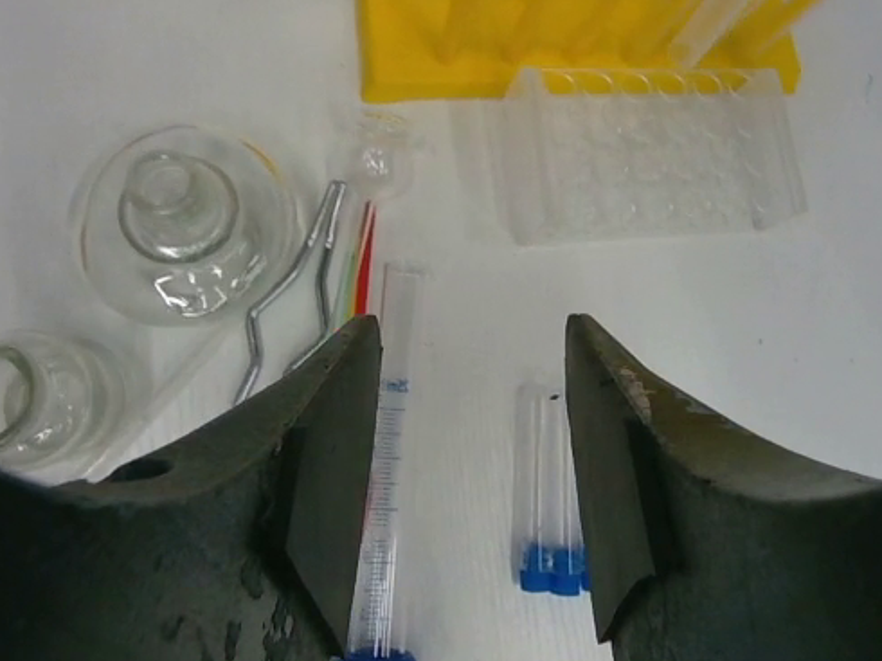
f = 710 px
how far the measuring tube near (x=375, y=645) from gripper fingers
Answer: Close to 7.5 in.
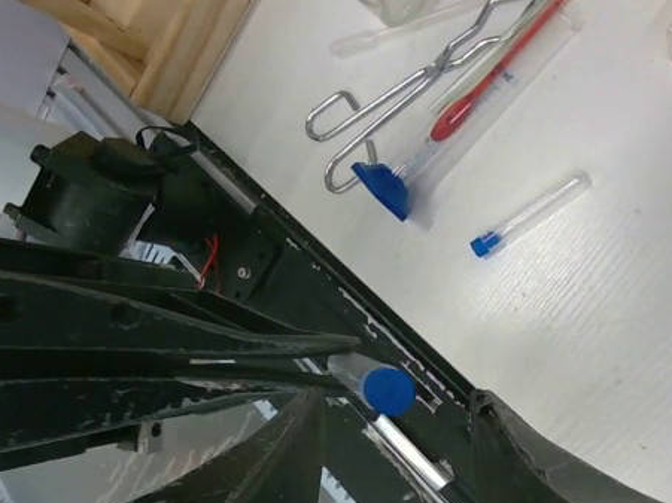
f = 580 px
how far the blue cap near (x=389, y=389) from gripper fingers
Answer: Close to 0.3 in.
